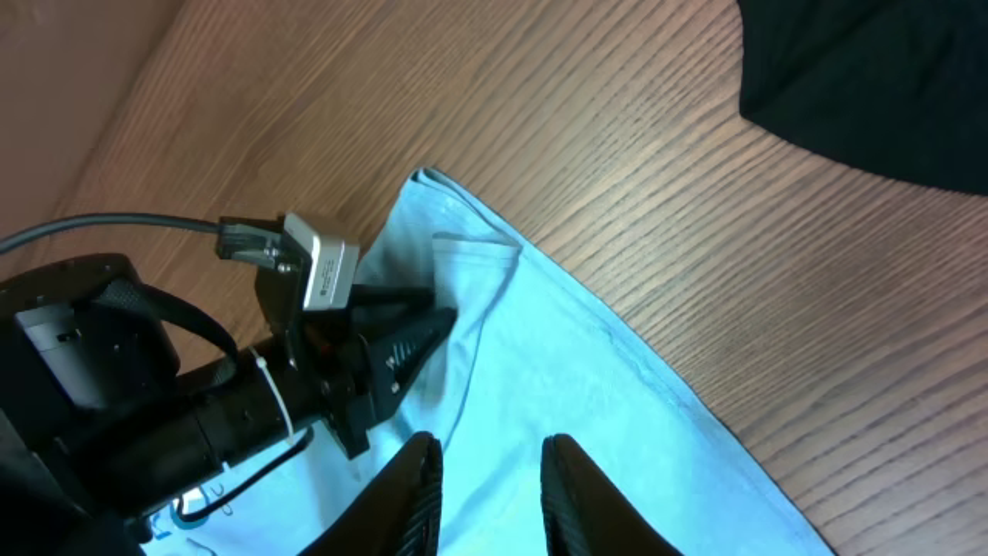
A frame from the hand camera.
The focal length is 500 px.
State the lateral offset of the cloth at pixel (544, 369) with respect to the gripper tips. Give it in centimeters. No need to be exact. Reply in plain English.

The left-right offset of the cloth at pixel (544, 369) with respect to the end effector is 3 centimeters right.

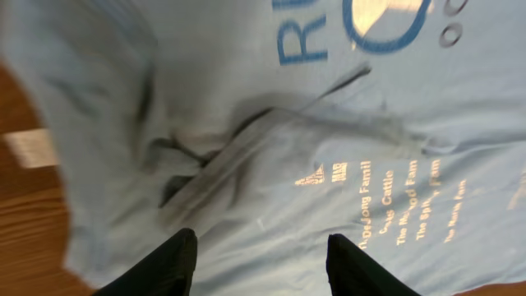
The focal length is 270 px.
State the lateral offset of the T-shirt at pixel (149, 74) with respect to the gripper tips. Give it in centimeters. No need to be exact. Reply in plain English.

The left-right offset of the T-shirt at pixel (149, 74) with respect to the end effector is 7 centimeters left.

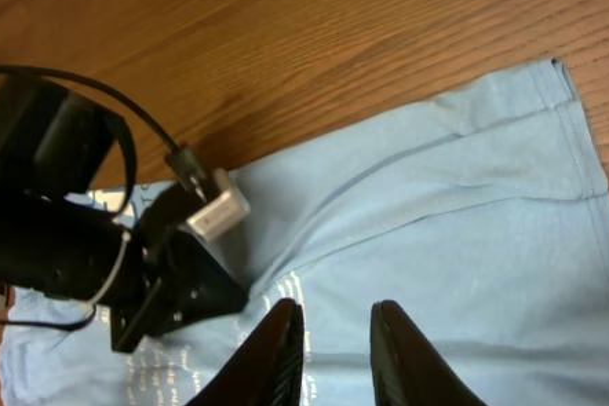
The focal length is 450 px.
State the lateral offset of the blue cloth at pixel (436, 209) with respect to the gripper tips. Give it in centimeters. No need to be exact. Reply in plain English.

The left-right offset of the blue cloth at pixel (436, 209) with respect to the end effector is 7 centimeters right.

